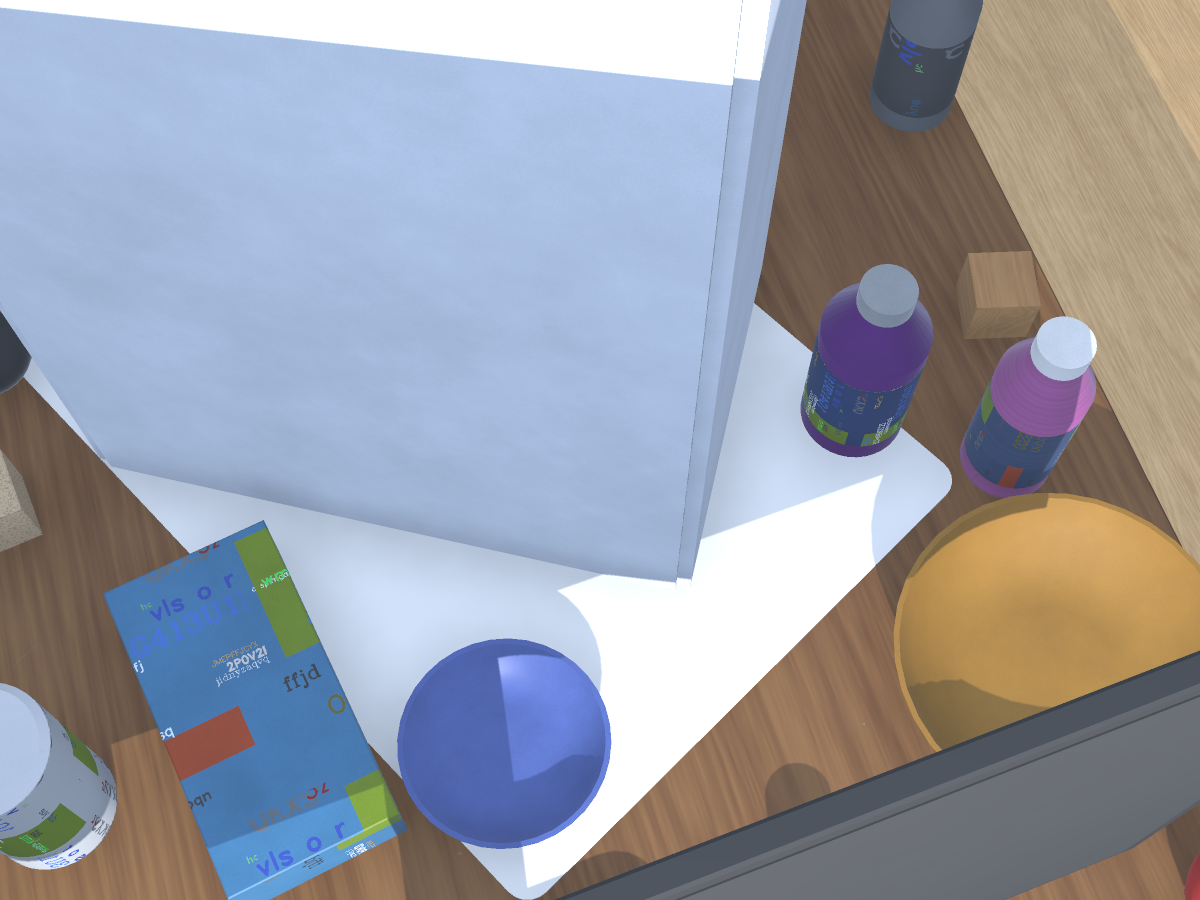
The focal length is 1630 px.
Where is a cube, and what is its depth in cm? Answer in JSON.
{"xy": [997, 295], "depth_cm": 94.6}
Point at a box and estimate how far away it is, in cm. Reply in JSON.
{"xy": [253, 716], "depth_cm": 83.6}
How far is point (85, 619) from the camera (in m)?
0.903
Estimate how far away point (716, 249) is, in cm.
59.0
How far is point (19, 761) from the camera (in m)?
0.746
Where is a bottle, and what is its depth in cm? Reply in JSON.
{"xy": [1031, 409], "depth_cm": 84.2}
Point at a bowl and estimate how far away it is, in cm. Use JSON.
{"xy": [1038, 611], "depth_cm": 89.9}
